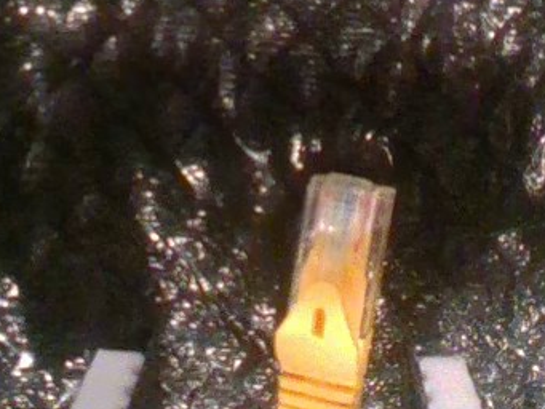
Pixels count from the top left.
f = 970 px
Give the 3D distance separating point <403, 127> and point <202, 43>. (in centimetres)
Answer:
Straight line: 3.1 centimetres.
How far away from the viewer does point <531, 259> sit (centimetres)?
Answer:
Roughly 15.1 centimetres from the viewpoint.
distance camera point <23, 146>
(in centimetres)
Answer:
13.2 centimetres, roughly.
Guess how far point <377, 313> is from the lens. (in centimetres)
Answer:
Roughly 15.1 centimetres.
